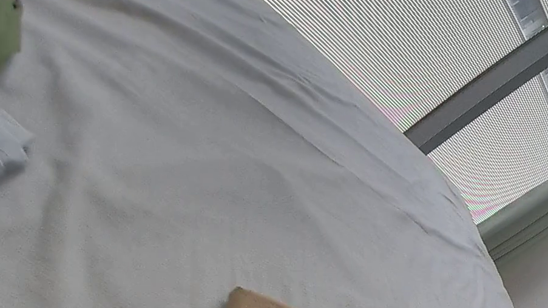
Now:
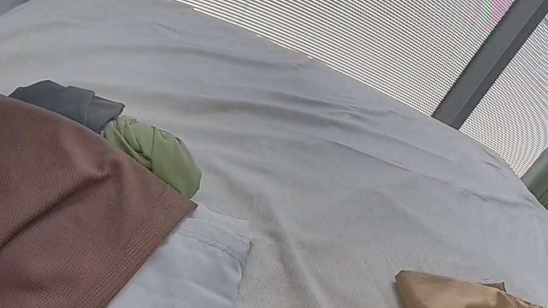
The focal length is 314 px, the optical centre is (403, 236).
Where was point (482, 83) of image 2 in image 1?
[466, 114]
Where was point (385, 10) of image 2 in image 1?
[388, 4]
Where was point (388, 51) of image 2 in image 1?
[377, 48]
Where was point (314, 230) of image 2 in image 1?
[132, 183]
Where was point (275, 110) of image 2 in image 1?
[195, 37]
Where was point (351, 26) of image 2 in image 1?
[346, 8]
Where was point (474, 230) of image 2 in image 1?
[399, 262]
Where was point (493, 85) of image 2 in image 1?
[476, 120]
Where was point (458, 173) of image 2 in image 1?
[406, 193]
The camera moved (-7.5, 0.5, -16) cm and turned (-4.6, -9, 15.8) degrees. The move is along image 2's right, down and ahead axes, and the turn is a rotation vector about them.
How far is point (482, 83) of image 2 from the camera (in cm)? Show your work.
In image 1: (466, 114)
Lens distortion: too large to triangulate
Depth by eye ≈ 139.8 cm
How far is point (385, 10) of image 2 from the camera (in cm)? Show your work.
In image 1: (388, 4)
Lens distortion: too large to triangulate
Depth by eye ≈ 111.4 cm
